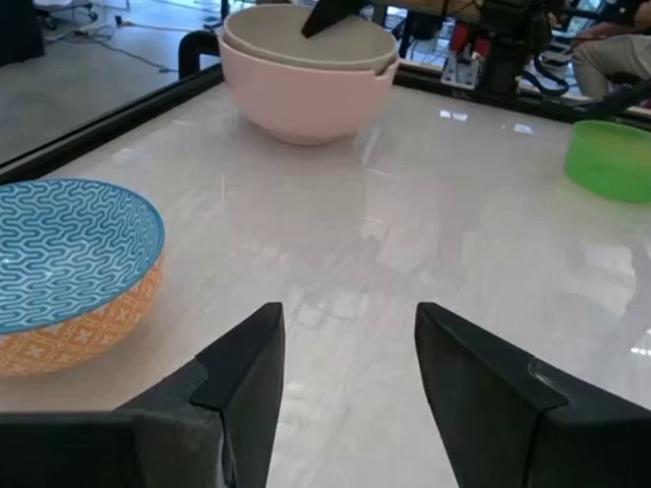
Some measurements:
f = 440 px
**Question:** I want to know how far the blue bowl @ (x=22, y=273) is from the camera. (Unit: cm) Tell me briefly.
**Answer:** Looking through the camera, the blue bowl @ (x=22, y=273) is about 23.8 centimeters away.

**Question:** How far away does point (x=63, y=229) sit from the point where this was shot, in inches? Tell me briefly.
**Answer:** The distance between the lens and point (x=63, y=229) is 10.0 inches.

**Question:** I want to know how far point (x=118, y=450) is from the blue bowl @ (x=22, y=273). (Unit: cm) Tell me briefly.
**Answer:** Going straight from point (x=118, y=450) to the blue bowl @ (x=22, y=273) covers 25.5 centimeters.

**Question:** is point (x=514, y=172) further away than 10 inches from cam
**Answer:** Yes.

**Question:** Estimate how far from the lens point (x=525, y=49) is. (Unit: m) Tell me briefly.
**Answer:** Point (x=525, y=49) appears at a camera distance of 0.612 meters.

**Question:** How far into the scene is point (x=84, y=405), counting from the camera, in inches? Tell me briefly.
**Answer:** From the lens, point (x=84, y=405) is about 8.0 inches away.

